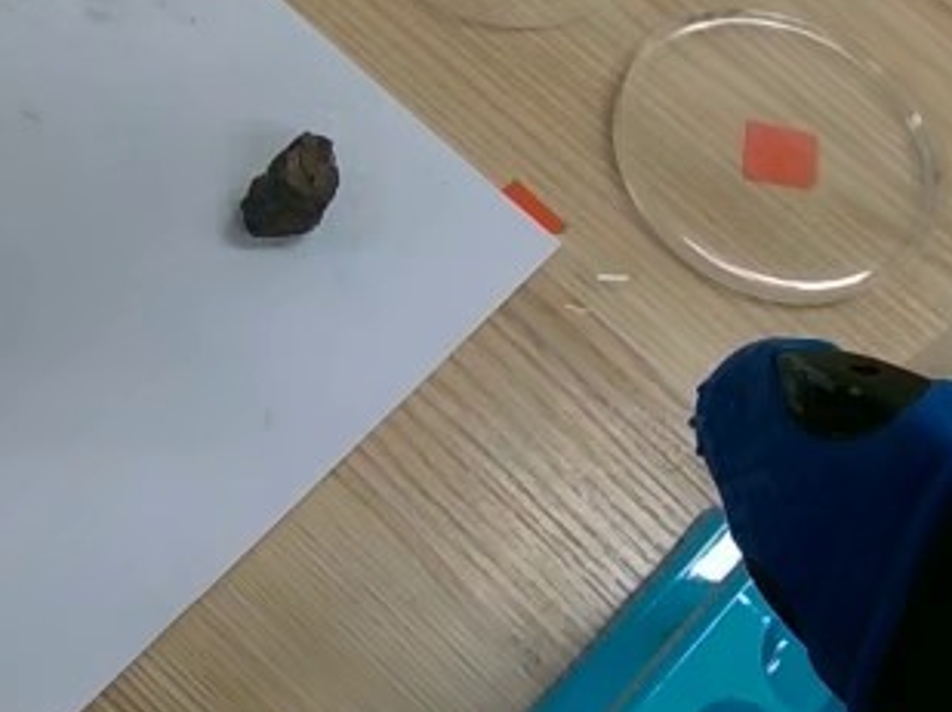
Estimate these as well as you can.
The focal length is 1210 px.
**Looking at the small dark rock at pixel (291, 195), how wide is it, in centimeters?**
1.9 cm.

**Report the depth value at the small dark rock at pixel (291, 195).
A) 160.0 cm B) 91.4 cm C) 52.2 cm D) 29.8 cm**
D

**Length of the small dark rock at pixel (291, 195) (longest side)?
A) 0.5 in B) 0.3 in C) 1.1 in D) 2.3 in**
C

